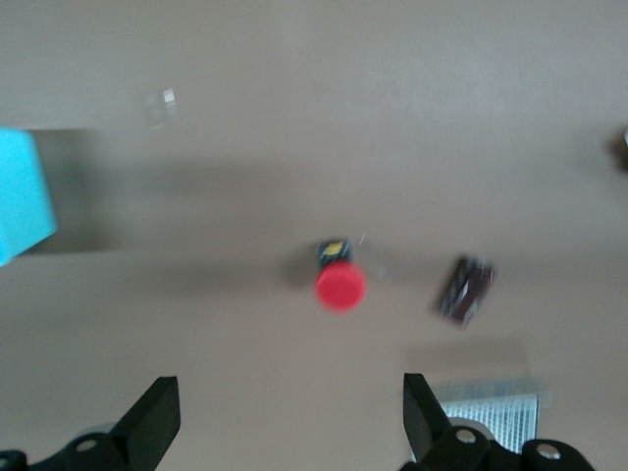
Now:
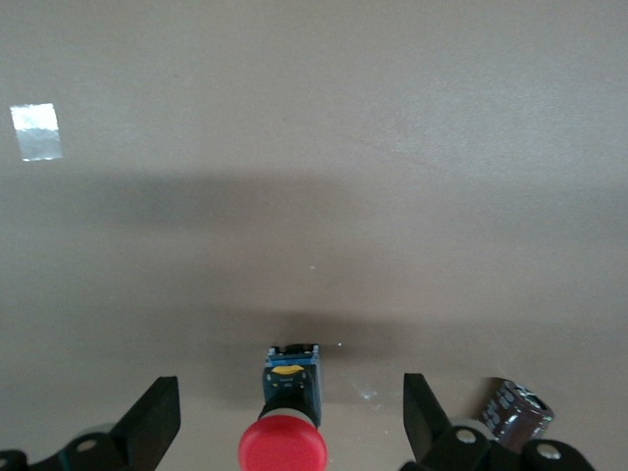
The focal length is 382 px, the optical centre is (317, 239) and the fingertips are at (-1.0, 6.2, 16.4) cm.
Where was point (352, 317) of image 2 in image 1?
[370, 217]
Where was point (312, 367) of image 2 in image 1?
[348, 247]
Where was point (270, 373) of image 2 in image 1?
[321, 255]
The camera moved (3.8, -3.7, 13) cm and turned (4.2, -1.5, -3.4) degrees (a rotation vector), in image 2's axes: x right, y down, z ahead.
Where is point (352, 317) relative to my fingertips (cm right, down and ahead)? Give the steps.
In image 1: (370, 217)
Lens distortion: small
With the camera's turn undone = (370, 217) rotated by (-4.2, 1.5, 3.4) degrees = (381, 248)
Parallax in y = 248 - 317 = -69 px
Pixels from centre = 248 - 239 = 9 px
Depth = (focal length × move down - pixels from centre × move ahead) / parallax = (382 × (-3.7) - 9 × 13) / (-69) = (-1413.4 - 117) / (-69) = -1530.4 / (-69) = 22.2 cm
Right of the camera = (x - centre x) × depth / focal length = (352 - 317) × 22.2 / 382 = 2.0 cm
Down from the camera = (y - centre y) × depth / focal length = (317 - 239) × 22.2 / 382 = 4.5 cm
From the fingertips = (right, down, depth) - fingertips = (2.0, 4.5, 22.2) - (-1.0, 6.2, 16.4) = (3.0, -1.7, 5.8) cm
Between the fingers? no
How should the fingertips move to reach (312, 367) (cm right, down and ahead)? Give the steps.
In image 1: (348, 247)
Lens distortion: small
With the camera's turn undone = (348, 247) rotated by (-4.2, 1.5, 3.4) degrees = (357, 277)
Parallax in y = 277 - 367 = -90 px
Pixels from centre = 277 - 239 = 38 px
Depth = (focal length × move down - pixels from centre × move ahead) / parallax = (382 × (-3.7) - 38 × 13) / (-90) = (-1413.4 - 494) / (-90) = -1907.4 / (-90) = 21.2 cm
Right of the camera = (x - centre x) × depth / focal length = (312 - 317) × 21.2 / 382 = -0.3 cm
Down from the camera = (y - centre y) × depth / focal length = (367 - 239) × 21.2 / 382 = 7.1 cm
From the fingertips = (right, down, depth) - fingertips = (-0.3, 7.1, 21.2) - (-1.0, 6.2, 16.4) = (0.7, 0.9, 4.8) cm
Between the fingers? no
